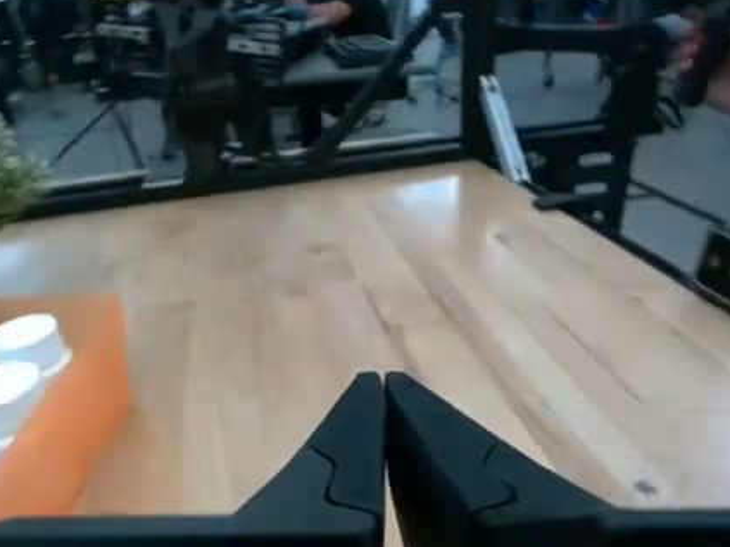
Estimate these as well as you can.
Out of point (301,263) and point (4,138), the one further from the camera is point (301,263).
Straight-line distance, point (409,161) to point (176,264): 36.4 centimeters.
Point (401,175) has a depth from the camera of 73.6 centimeters.
